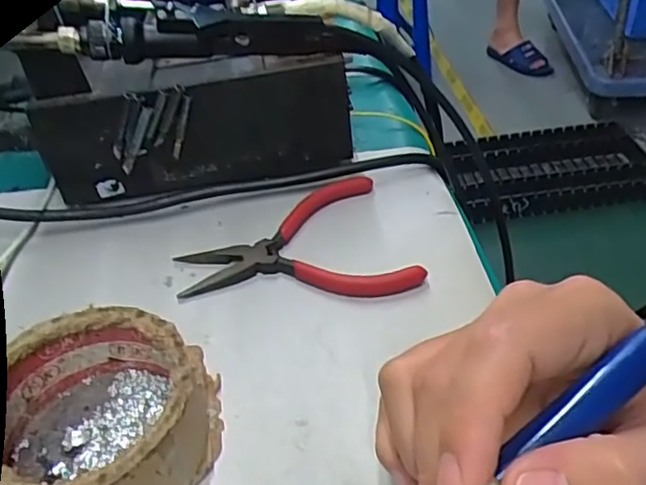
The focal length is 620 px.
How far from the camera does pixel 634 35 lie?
5.560ft

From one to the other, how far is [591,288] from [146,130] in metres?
0.24

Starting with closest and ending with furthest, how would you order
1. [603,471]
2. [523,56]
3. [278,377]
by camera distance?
[603,471] < [278,377] < [523,56]

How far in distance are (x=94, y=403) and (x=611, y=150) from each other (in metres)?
0.79

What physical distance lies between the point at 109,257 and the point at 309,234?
114 mm

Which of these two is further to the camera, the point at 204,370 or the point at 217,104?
the point at 217,104

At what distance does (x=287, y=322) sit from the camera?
30.6 centimetres

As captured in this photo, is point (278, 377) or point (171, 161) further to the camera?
point (171, 161)

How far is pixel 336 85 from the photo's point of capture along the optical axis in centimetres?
35.8

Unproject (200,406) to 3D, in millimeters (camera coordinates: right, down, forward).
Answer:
(-53, 71, 267)

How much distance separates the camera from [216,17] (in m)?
0.32

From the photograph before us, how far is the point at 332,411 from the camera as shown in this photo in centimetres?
27.0

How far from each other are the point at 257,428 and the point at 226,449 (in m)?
0.01

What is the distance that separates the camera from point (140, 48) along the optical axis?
1.051 ft

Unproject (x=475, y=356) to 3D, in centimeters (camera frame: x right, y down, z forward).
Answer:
(4.3, 3.2, 17.6)

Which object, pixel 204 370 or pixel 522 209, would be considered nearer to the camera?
pixel 204 370

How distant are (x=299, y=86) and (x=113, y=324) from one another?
173mm

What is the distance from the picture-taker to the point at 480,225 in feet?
2.51

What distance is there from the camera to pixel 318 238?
0.35 m

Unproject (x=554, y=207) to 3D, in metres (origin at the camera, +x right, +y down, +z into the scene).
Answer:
(0.287, -0.044, 0.771)

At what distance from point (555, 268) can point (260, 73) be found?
478 millimetres

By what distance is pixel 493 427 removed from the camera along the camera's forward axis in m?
0.17

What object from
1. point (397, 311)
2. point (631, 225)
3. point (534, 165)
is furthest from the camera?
point (534, 165)
